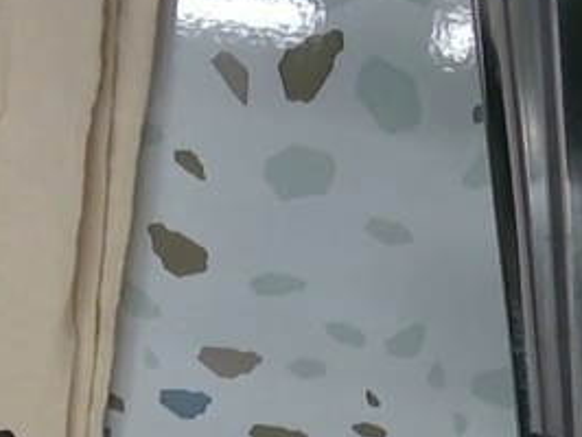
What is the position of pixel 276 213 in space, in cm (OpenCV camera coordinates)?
(-0.4, -0.1, 23.0)

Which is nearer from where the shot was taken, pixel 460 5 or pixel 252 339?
pixel 460 5

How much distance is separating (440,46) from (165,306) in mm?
113

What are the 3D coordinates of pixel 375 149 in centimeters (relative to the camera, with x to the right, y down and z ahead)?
(2.0, -1.6, 21.3)

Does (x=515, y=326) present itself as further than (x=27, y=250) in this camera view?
No

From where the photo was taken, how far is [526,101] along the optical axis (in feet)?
0.642

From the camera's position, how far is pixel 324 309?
23.9cm

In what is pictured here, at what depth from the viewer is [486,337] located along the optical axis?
0.226 meters

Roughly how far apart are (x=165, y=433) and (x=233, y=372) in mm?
42

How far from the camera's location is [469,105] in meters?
0.201

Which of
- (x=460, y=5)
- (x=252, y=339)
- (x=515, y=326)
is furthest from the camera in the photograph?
(x=252, y=339)

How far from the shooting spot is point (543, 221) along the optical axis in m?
0.207

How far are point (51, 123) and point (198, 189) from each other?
0.043 m

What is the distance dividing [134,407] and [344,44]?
14.4cm

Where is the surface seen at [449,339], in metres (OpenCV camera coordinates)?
(0.043, 0.033, 0.230)

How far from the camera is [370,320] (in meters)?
0.236

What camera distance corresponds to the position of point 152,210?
0.794 ft

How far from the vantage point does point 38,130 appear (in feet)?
0.773

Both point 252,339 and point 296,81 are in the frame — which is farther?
point 252,339

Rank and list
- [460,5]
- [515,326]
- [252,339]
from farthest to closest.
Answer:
[252,339]
[515,326]
[460,5]

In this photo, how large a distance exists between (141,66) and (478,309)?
0.105 meters

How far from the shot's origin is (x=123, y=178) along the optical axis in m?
0.235
